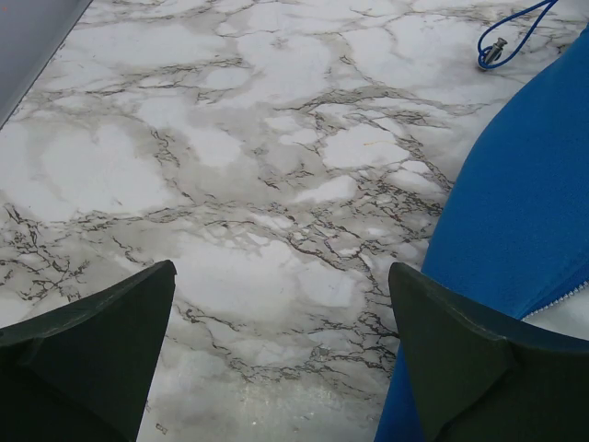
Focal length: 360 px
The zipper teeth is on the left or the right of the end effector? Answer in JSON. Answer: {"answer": "right"}
